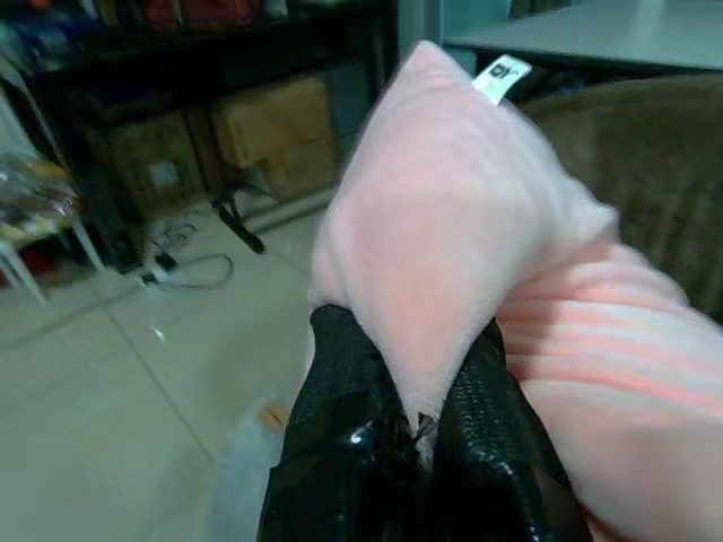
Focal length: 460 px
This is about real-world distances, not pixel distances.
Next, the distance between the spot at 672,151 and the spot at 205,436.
104 centimetres
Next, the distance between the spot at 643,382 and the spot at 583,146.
60 centimetres
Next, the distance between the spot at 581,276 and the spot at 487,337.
6 centimetres
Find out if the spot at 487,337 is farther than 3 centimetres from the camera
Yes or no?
yes
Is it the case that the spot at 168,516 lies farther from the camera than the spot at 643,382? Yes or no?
yes
